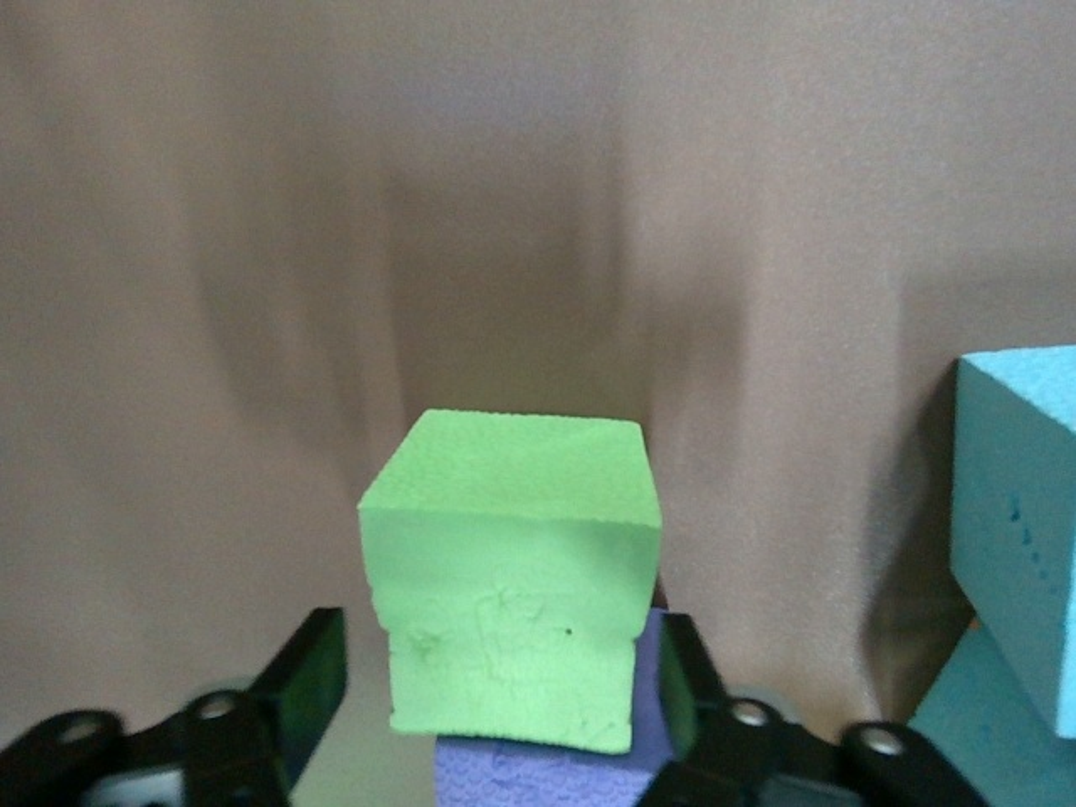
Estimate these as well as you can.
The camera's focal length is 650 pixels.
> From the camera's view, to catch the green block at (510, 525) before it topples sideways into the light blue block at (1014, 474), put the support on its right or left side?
right
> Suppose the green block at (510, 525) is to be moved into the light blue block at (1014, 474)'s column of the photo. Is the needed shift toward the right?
yes
